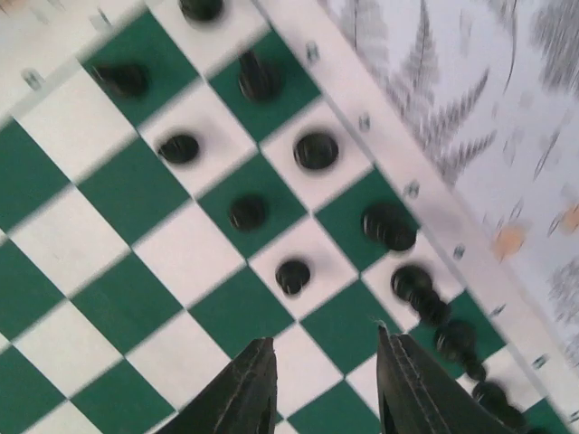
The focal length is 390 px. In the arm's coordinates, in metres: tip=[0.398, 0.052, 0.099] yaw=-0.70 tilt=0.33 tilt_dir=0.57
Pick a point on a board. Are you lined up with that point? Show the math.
Board: pixel (109, 293)
Spot straight below the gripper: (317, 269)
Error right in the image ~ -0.096 m
Error up in the image ~ -0.009 m
Image right, in the arm's axes = (cos(yaw), sin(yaw)) = (cos(-0.70), sin(-0.70)) = (0.765, -0.644)
Image up, in the arm's axes = (-sin(yaw), cos(yaw)) = (0.644, 0.765)
Move = error right * image right + error up * image up = -0.096 * (0.765, -0.644) + (-0.009) * (0.644, 0.765) = (-0.079, 0.055) m
Goal = tip + move = (0.398, 0.052) + (-0.079, 0.055) = (0.319, 0.107) m
Length of the move = sqrt((-0.079)**2 + 0.055**2) = 0.096 m
Lined up (within 0.02 m)? 0.096 >= 0.02, so no
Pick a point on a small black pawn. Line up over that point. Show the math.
Small black pawn: pixel (249, 207)
Spot straight below the gripper: (317, 269)
Error right in the image ~ -0.029 m
Error up in the image ~ 0.030 m
Image right, in the arm's axes = (cos(yaw), sin(yaw)) = (cos(-0.70), sin(-0.70)) = (0.765, -0.644)
Image up, in the arm's axes = (-sin(yaw), cos(yaw)) = (0.644, 0.765)
Move = error right * image right + error up * image up = -0.029 * (0.765, -0.644) + 0.030 * (0.644, 0.765) = (-0.003, 0.042) m
Goal = tip + move = (0.398, 0.052) + (-0.003, 0.042) = (0.395, 0.094) m
Length of the move = sqrt((-0.003)**2 + 0.042**2) = 0.042 m
Already lined up (within 0.02 m)? 0.042 >= 0.02, so no
